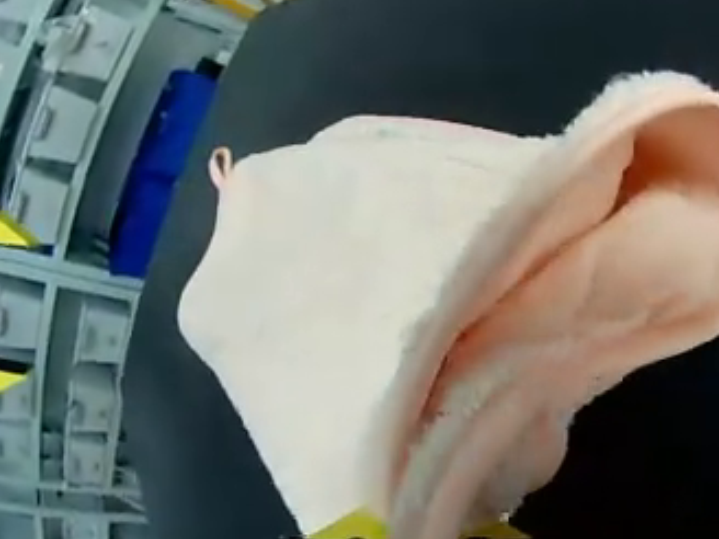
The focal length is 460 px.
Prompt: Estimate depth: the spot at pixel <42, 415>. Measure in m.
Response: ~1.84 m.

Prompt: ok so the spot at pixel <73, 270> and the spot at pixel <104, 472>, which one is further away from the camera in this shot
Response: The spot at pixel <104, 472>.

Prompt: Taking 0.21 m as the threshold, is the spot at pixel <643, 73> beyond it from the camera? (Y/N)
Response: N.

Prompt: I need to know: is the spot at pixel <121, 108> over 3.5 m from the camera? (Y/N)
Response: N.

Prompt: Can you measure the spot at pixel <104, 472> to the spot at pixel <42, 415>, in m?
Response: ~0.51 m.

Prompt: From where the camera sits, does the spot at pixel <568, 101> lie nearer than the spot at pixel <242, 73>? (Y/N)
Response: Y.

